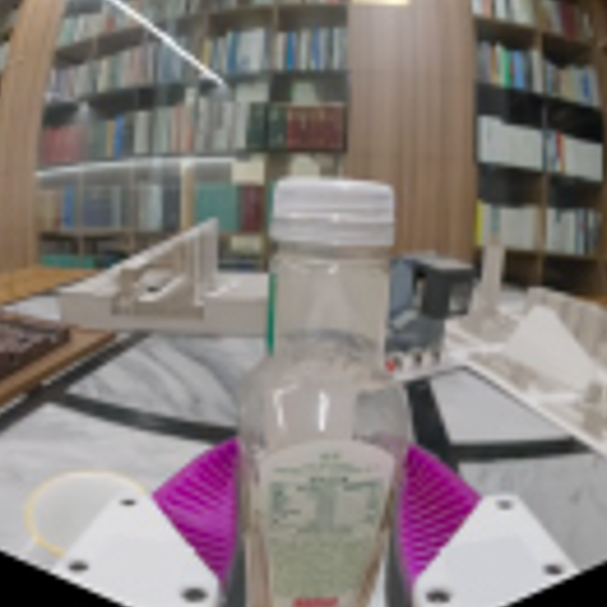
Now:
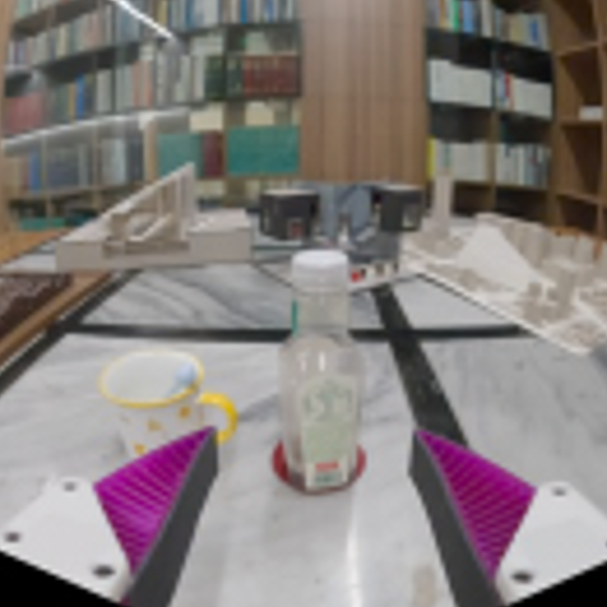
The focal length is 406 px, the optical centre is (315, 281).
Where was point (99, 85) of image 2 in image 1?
[138, 125]
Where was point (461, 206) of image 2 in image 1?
[510, 275]
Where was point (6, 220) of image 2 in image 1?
[36, 252]
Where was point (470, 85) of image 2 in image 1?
[521, 145]
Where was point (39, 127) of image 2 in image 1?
[76, 161]
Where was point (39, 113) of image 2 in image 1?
[76, 147]
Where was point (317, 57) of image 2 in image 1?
[363, 111]
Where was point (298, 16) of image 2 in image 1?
[345, 66]
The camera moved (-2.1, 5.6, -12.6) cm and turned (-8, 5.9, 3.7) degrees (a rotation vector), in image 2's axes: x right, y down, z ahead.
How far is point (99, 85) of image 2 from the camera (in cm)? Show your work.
Match in image 1: (138, 125)
Lens distortion: too large to triangulate
Estimated depth ≈ 214.1 cm
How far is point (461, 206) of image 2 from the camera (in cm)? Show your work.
Match in image 1: (510, 275)
Lens distortion: too large to triangulate
Estimated depth ≈ 262.1 cm
